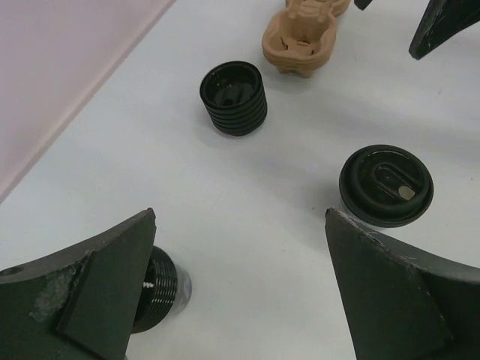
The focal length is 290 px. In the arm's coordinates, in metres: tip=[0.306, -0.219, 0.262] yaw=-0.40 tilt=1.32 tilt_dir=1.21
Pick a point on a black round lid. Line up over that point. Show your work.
Black round lid: pixel (385, 183)
Where the gripper would land: (275, 277)
Gap right in the picture ≈ 0.120 m
Gap up in the picture ≈ 0.073 m
Picture right, in the arm's axes = (cos(yaw), sin(yaw)) = (cos(-0.40), sin(-0.40)) = (0.921, -0.389)
Picture up, in the arm's axes = (-sin(yaw), cos(yaw)) = (0.389, 0.921)
Move = gap right * picture right + gap up * picture up = 0.120 * (0.921, -0.389) + 0.073 * (0.389, 0.921) = (0.139, 0.021) m
Goal = tip + move = (0.306, -0.219) + (0.139, 0.021) = (0.445, -0.198) m
Distance to move = sqrt(0.139^2 + 0.021^2) = 0.141 m
Lined up already (within 0.02 m)? 0.141 >= 0.02, so no
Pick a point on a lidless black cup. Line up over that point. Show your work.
Lidless black cup: pixel (232, 91)
Where the gripper would land: (275, 277)
Gap right in the picture ≈ -0.043 m
Gap up in the picture ≈ 0.250 m
Picture right, in the arm's axes = (cos(yaw), sin(yaw)) = (cos(-0.40), sin(-0.40)) = (0.921, -0.389)
Picture up, in the arm's axes = (-sin(yaw), cos(yaw)) = (0.389, 0.921)
Move = gap right * picture right + gap up * picture up = -0.043 * (0.921, -0.389) + 0.250 * (0.389, 0.921) = (0.058, 0.247) m
Goal = tip + move = (0.306, -0.219) + (0.058, 0.247) = (0.364, 0.028) m
Distance to move = sqrt(0.058^2 + 0.247^2) = 0.254 m
Lined up already (within 0.02 m)? 0.254 >= 0.02, so no
